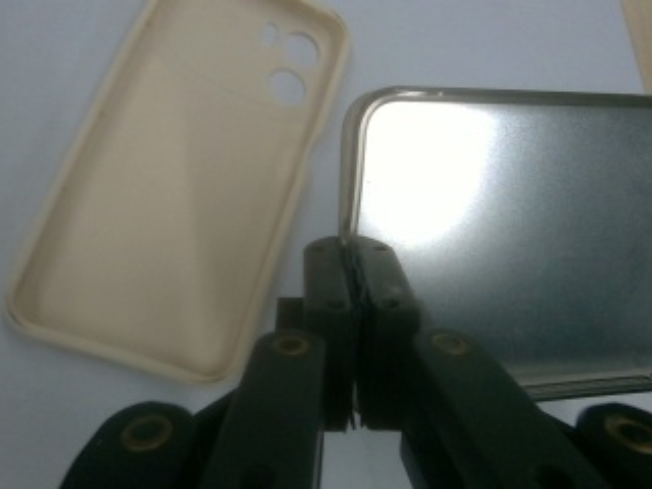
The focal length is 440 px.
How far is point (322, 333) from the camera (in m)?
0.075
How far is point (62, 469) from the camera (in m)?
0.145
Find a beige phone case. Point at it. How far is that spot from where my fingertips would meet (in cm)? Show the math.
Where the fingertips would meet: at (339, 270), depth ≈ 11.2 cm
Beige phone case: at (139, 290), depth ≈ 16.1 cm
Ahead = object depth - fingertip depth = 16.1 - 11.2 = 4.9 cm
Right of the fingertips ≈ -6.9 cm
Down from the fingertips ≈ 1.0 cm
Total distance = √(ahead² + right² + down²) = √(4.9² + (-6.9)² + 1.0²) = 8.5 cm
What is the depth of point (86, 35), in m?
0.173
